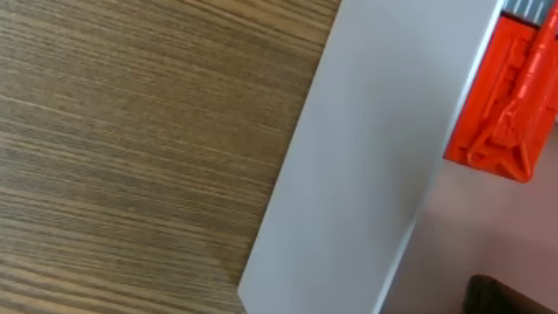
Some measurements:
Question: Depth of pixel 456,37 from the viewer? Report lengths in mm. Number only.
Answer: 148

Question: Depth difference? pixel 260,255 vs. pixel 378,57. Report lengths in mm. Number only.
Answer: 50

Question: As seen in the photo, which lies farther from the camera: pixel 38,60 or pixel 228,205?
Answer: pixel 228,205

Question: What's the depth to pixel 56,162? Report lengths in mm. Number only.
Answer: 204

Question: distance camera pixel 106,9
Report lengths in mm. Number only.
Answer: 195

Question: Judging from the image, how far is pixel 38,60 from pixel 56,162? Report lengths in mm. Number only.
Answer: 41

